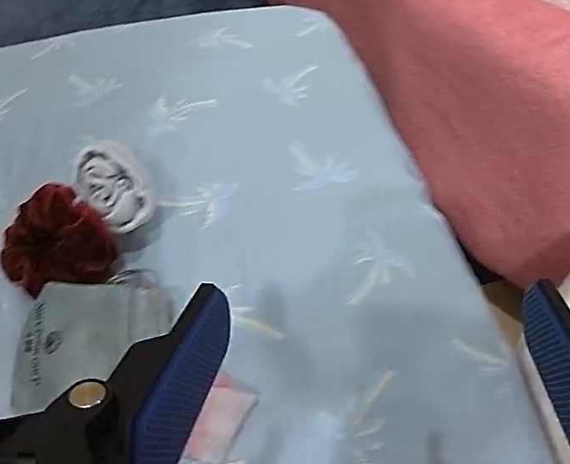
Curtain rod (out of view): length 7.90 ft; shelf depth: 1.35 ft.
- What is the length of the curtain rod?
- The curtain rod is 7.90 ft long.
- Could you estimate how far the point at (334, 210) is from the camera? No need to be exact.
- 0.33 meters.
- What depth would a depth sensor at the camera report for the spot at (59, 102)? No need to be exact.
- 0.39 meters.
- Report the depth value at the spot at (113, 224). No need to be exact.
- 0.29 meters.
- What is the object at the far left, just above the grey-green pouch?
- A dark red scrunchie
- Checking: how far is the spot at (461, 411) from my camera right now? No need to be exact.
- 0.25 meters.
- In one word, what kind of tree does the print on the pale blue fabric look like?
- Palm
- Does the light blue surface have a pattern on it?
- Yes, it does.
